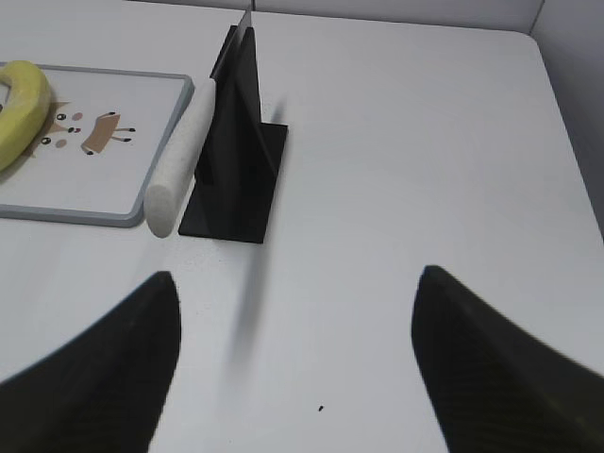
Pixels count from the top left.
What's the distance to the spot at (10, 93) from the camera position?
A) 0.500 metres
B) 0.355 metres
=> A
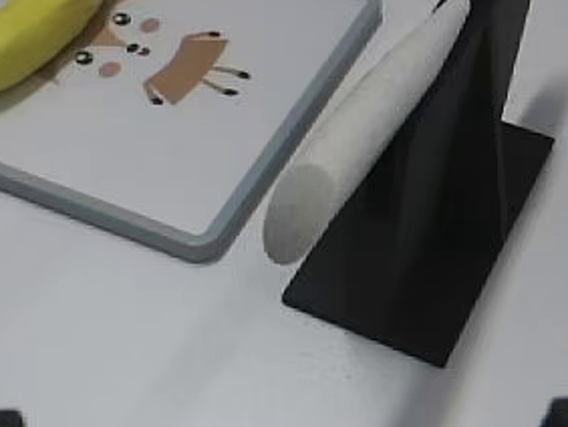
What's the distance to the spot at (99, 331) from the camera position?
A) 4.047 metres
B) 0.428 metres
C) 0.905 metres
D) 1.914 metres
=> B
